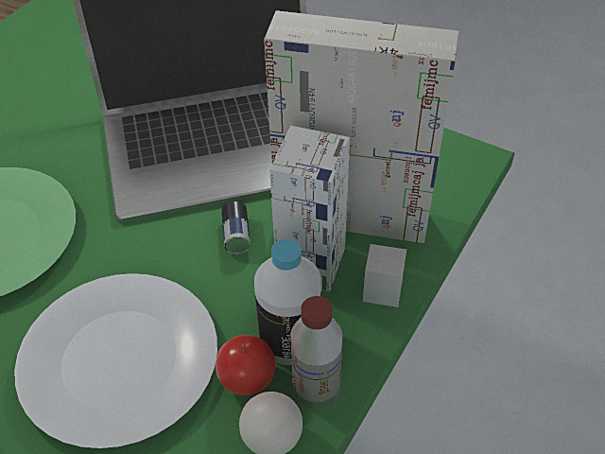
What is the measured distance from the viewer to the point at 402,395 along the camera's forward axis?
1.757m

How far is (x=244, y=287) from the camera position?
0.922 m

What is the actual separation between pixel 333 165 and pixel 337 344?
186 millimetres

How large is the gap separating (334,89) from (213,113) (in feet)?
1.150

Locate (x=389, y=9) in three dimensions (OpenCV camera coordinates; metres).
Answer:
(0.323, -0.801, 2.789)

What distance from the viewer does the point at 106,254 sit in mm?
958

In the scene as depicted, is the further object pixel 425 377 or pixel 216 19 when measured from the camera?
pixel 425 377

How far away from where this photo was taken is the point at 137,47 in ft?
3.501

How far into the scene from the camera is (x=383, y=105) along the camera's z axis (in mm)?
810

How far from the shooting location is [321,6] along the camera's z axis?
9.222 ft

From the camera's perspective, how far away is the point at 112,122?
3.628 ft

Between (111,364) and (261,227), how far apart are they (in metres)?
0.261

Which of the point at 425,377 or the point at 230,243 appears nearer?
the point at 230,243

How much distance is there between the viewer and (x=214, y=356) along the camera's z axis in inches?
33.16

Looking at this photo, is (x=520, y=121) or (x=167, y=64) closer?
(x=167, y=64)

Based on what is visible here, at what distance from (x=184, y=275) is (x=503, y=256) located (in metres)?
1.285

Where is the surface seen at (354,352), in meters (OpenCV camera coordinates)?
(0.059, 0.143, 0.860)
